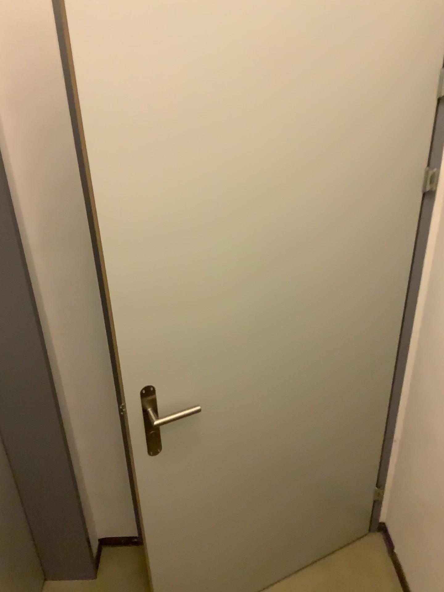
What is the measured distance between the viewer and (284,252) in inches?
49.4

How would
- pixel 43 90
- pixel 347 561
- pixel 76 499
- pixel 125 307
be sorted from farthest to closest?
pixel 347 561
pixel 76 499
pixel 43 90
pixel 125 307

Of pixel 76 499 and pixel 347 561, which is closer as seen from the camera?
pixel 76 499

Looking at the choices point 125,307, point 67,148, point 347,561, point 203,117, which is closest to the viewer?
point 203,117

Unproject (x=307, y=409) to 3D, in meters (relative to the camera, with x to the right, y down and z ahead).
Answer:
(0.27, 0.38, 1.55)

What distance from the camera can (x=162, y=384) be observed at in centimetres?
126

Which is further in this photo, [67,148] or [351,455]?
[351,455]

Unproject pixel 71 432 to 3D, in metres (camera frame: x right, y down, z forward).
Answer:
(-0.52, 0.50, 1.70)

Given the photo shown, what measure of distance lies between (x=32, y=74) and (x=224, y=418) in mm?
1042

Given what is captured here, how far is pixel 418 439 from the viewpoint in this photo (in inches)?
65.1

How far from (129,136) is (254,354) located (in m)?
0.67

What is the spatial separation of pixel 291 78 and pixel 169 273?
51 cm

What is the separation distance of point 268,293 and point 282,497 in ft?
2.65

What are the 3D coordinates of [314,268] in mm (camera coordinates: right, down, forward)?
(253, -58, 1322)

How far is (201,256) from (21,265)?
0.53m

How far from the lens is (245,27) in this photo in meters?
0.98

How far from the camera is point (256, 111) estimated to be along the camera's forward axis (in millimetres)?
1064

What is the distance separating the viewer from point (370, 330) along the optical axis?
1.54m

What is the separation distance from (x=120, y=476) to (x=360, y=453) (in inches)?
35.6

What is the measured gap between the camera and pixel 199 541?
5.14 feet

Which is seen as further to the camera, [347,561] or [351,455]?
[347,561]

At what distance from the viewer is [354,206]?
4.27ft

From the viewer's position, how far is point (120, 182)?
39.0 inches
